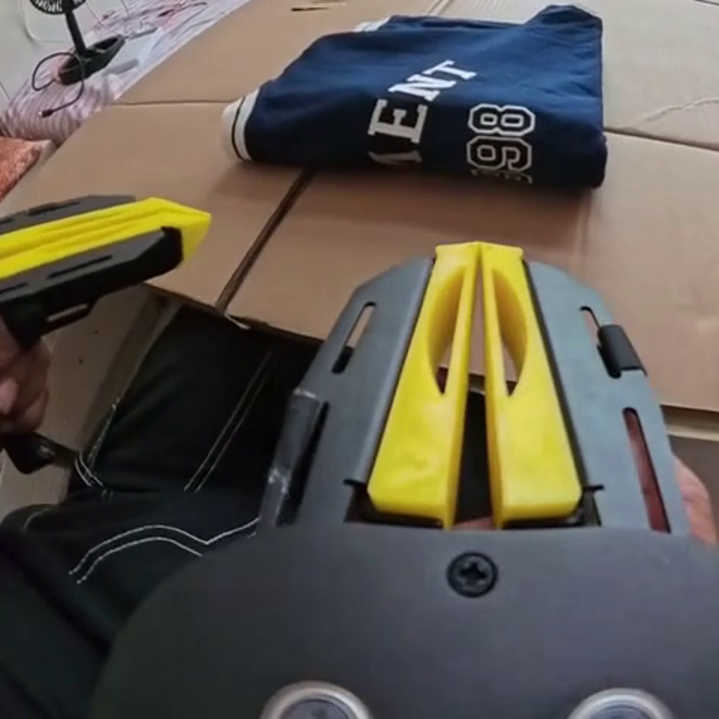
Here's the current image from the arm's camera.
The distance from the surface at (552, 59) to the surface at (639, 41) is 18.6 cm.
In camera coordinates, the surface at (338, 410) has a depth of 8.0 cm.
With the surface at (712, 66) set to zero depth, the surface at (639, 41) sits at 4.1 cm.
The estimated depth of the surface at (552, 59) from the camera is 25.7 cm.
